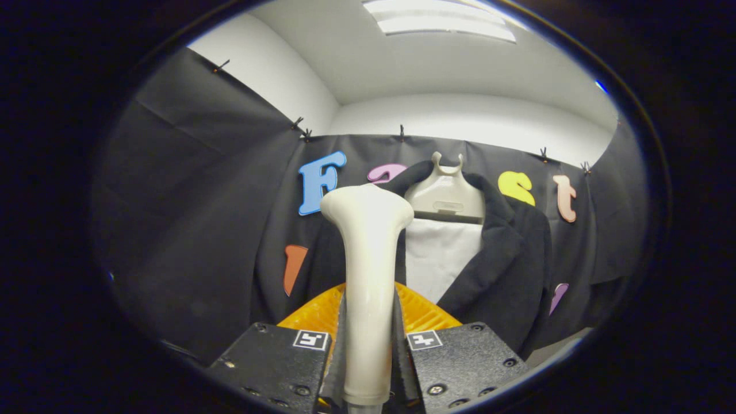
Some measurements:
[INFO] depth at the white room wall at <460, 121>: 1090 millimeters
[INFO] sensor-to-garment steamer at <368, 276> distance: 113 millimeters
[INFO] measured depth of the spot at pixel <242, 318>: 474 millimeters
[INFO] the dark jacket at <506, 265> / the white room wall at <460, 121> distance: 1313 millimeters
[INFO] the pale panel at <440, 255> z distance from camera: 215 millimeters
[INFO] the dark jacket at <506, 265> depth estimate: 172 millimeters
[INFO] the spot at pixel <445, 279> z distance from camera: 200 millimeters
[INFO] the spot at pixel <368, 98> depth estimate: 1615 millimeters
